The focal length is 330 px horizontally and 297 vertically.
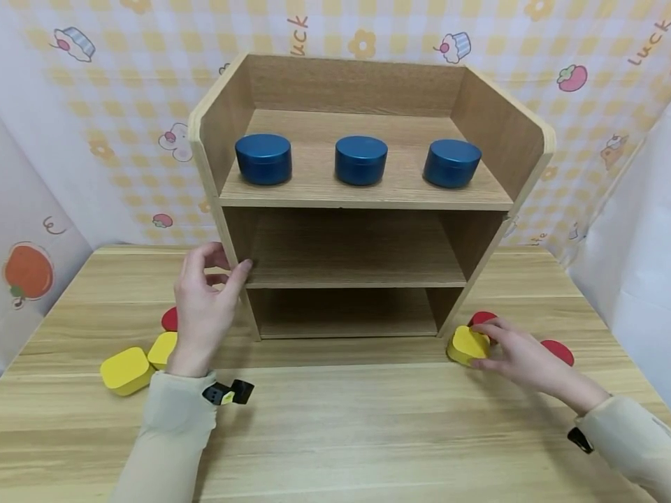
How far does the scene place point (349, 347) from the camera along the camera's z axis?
539 millimetres

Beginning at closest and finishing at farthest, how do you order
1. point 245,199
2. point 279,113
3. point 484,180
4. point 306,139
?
1. point 245,199
2. point 484,180
3. point 306,139
4. point 279,113

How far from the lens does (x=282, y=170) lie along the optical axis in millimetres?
333

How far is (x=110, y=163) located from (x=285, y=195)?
1.389 ft

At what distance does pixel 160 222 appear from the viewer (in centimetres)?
66.5

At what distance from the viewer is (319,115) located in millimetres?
484

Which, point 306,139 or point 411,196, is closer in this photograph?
point 411,196

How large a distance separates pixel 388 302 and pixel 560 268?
41.0 cm

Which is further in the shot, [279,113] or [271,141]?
[279,113]

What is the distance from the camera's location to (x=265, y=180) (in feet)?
1.091

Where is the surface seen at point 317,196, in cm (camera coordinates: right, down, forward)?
(-1.7, -6.1, 32.6)

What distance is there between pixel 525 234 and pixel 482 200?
487mm

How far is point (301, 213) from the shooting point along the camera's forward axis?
534 millimetres

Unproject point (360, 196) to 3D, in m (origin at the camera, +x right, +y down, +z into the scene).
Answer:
(0.026, -0.062, 0.329)

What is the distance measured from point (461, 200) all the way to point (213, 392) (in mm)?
352

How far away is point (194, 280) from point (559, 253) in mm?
745

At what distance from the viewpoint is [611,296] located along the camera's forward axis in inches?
22.12

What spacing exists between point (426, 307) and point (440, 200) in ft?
1.037

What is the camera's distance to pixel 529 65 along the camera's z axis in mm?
468

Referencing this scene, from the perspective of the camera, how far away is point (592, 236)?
1.964 feet

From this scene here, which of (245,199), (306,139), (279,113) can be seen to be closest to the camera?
(245,199)

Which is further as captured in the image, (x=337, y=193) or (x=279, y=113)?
(x=279, y=113)

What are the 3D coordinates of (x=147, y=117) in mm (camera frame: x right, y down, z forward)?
(-283, -224, 503)
